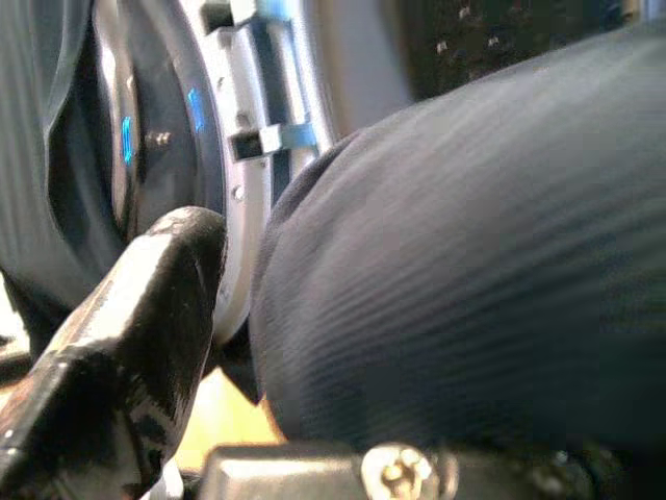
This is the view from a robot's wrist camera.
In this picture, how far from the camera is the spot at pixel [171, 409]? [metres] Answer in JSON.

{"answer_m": 0.066}

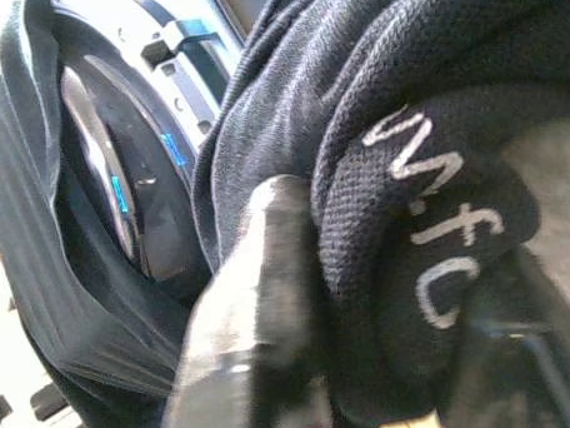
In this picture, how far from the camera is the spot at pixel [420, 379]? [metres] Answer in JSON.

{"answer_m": 0.064}

